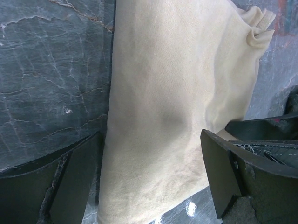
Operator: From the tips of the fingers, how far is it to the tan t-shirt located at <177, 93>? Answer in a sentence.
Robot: The gap from the gripper tips to the tan t-shirt located at <177, 93> is around 4.1cm.
